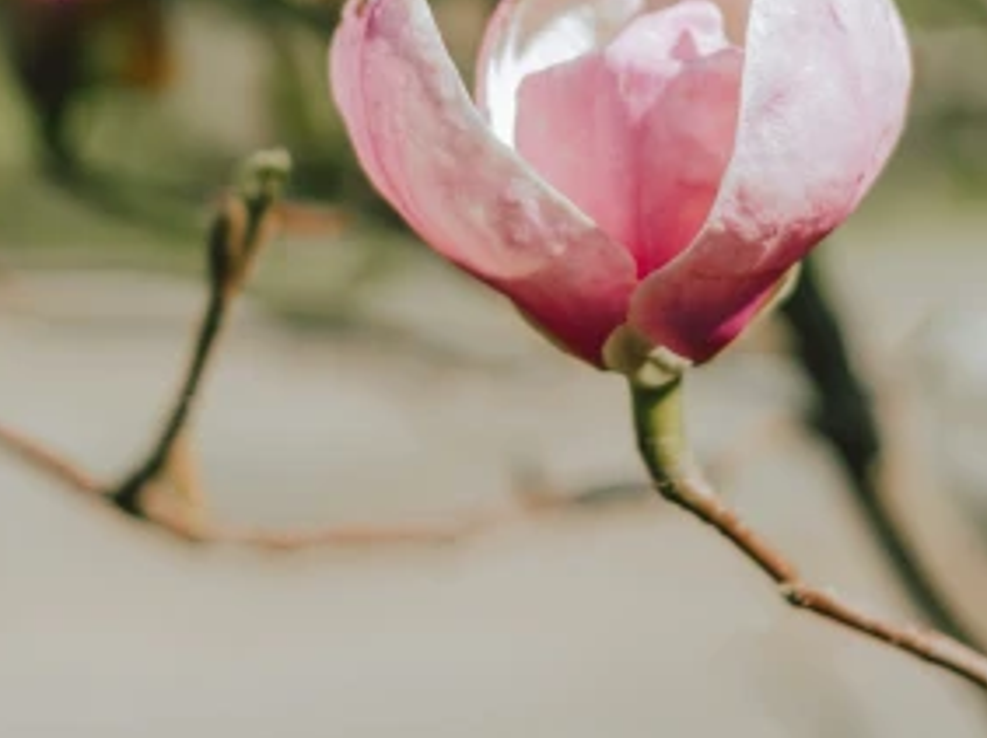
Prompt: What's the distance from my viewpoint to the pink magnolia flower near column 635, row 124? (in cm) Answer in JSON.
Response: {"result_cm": 59.7}

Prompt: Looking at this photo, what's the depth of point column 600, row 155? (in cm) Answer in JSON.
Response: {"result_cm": 60.0}

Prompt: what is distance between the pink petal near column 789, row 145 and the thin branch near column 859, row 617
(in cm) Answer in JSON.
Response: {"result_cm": 6.5}

